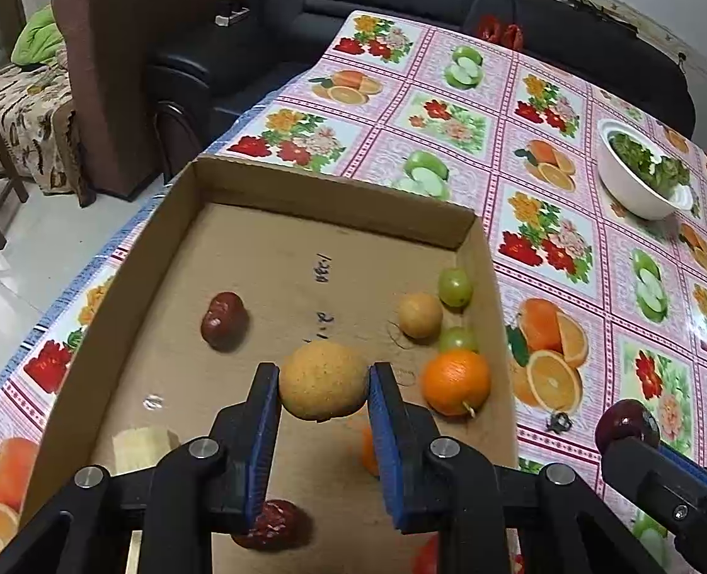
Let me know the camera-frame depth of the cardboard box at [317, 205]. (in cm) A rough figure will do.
26 cm.

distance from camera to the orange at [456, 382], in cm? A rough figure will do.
Looks like 18 cm.

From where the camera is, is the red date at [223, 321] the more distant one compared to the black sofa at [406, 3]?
No.

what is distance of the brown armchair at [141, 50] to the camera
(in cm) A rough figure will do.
Roughly 96 cm from the viewpoint.

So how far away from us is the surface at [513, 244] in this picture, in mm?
Roughly 298 mm from the viewpoint.

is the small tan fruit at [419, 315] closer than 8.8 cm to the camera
No.

